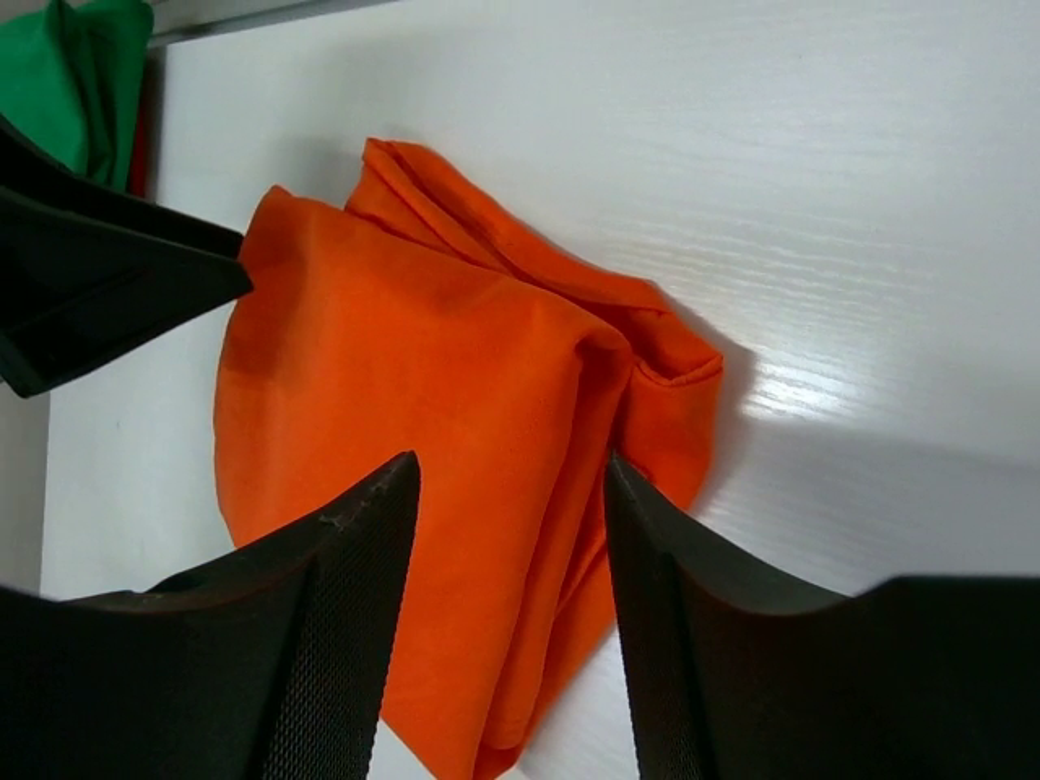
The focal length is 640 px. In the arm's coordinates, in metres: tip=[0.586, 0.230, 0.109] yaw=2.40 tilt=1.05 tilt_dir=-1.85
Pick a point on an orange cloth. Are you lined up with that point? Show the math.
Orange cloth: pixel (410, 320)
Spot straight below the gripper: (641, 449)
Offset right in the picture ≈ -0.075 m
Offset up in the picture ≈ 0.043 m
Picture right, in the arm's axes = (cos(yaw), sin(yaw)) = (cos(2.40), sin(2.40)) = (-0.737, 0.675)
Picture up, in the arm's axes = (-sin(yaw), cos(yaw)) = (-0.675, -0.737)
Move = offset right × picture right + offset up × picture up = -0.075 × (-0.737, 0.675) + 0.043 × (-0.675, -0.737) = (0.026, -0.082) m
New position = tip + move = (0.586, 0.230) + (0.026, -0.082) = (0.612, 0.148) m
Distance to move = √(0.026² + (-0.082)²) = 0.086 m
Lined up (within 0.02 m)? 0.086 ≥ 0.02, so no
